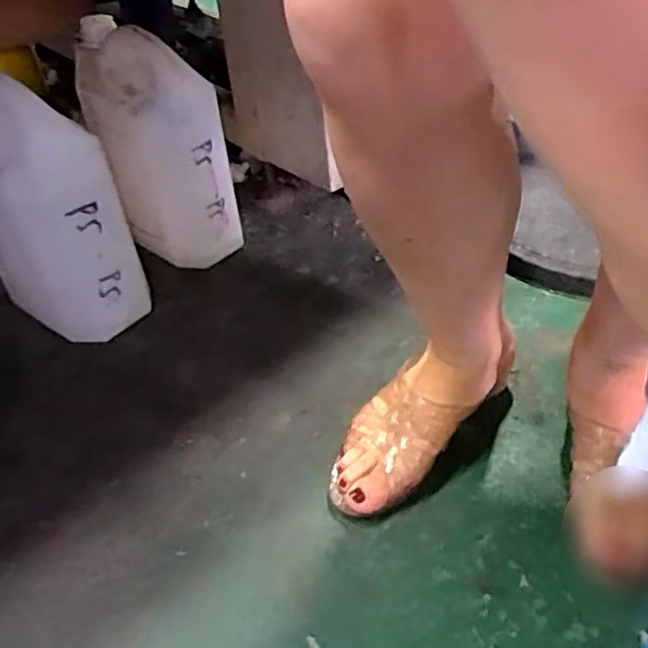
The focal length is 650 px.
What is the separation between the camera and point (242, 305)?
87.9 centimetres

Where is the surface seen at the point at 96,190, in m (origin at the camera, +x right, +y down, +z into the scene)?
(-0.229, -0.146, 0.697)

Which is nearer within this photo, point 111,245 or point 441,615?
point 441,615

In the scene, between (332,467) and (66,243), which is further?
(66,243)

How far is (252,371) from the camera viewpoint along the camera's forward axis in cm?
75.9

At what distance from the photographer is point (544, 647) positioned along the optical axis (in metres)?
0.502

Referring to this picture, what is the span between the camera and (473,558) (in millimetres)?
560

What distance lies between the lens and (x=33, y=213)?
0.664m

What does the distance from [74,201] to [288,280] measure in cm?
30.2

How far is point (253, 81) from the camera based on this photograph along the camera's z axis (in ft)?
2.864

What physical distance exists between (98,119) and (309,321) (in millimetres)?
353

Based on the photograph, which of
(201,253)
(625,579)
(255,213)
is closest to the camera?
(625,579)

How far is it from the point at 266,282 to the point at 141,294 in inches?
6.47

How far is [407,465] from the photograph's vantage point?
1.927 feet

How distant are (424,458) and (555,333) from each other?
280 millimetres

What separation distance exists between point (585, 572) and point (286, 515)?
25.8 centimetres

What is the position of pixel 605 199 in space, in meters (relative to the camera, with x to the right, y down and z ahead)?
(0.089, -0.040, 0.189)

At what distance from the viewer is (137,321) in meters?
0.826

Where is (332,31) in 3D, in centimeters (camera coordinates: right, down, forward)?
(0.5, -13.7, 28.5)

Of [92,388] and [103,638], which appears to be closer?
[103,638]

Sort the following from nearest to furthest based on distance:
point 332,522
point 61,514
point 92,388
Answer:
point 332,522 → point 61,514 → point 92,388

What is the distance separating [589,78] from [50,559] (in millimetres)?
597

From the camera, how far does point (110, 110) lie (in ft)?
2.542
